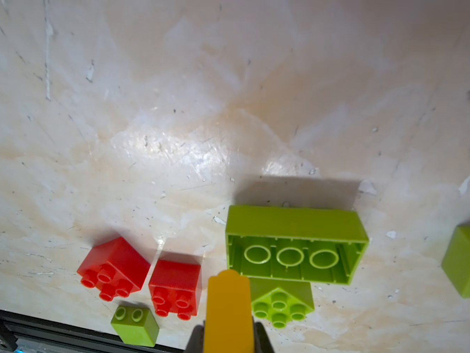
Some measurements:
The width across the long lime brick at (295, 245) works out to 3.7 centimeters.
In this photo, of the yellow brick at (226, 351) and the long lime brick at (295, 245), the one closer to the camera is the yellow brick.
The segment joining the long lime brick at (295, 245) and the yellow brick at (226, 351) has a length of 5.8 centimeters.
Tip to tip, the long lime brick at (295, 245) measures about 6.4 centimeters.
